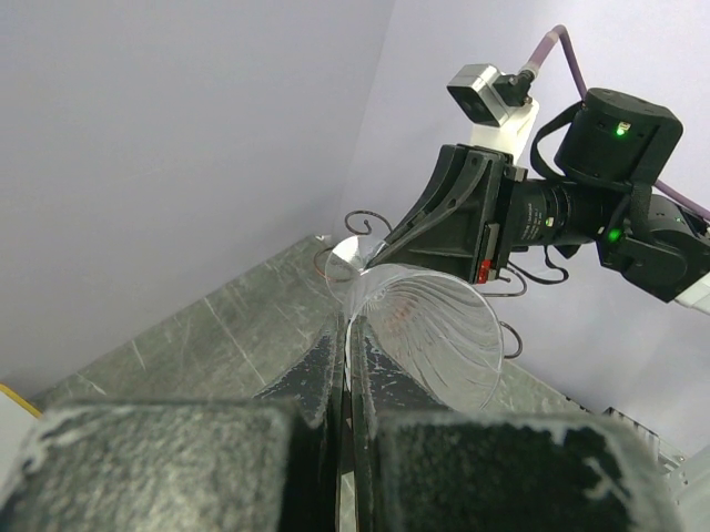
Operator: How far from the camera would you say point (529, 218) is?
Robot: That's 13.2 in.
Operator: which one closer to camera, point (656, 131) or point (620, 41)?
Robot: It's point (656, 131).
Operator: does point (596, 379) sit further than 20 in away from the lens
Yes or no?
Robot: Yes.
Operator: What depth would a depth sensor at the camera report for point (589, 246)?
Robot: Looks like 29.6 in.
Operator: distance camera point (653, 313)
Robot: Roughly 29.1 in from the viewpoint.
